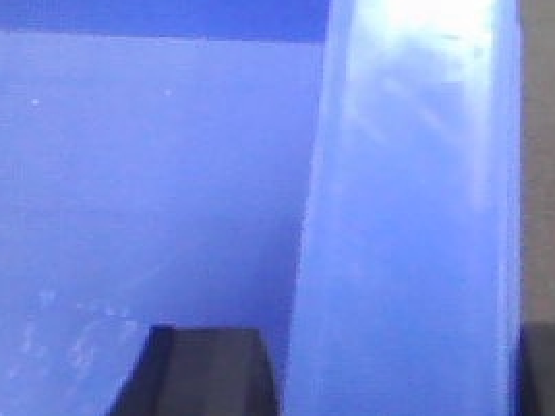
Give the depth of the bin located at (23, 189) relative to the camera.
12 inches
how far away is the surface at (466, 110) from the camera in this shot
5 inches
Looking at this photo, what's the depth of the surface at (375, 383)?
4 inches
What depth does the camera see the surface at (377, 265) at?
4 inches
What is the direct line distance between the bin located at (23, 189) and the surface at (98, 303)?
2 inches
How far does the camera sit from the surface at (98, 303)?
12 inches
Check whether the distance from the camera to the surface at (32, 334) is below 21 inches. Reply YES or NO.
YES
